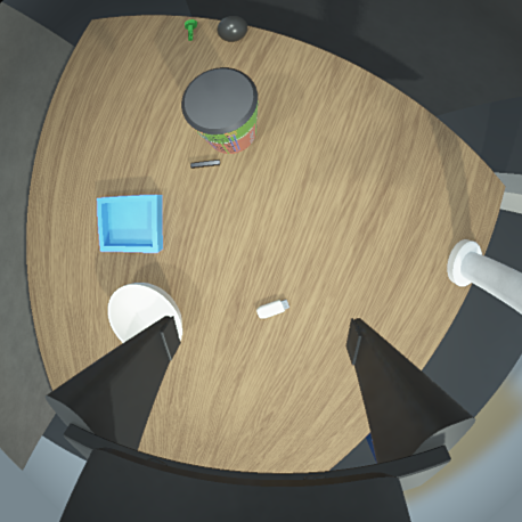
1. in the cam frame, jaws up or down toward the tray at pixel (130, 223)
Up, toward the tray.
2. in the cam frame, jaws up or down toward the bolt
Up, toward the bolt.
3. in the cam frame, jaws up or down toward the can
Up, toward the can.
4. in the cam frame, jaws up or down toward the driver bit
Up, toward the driver bit.
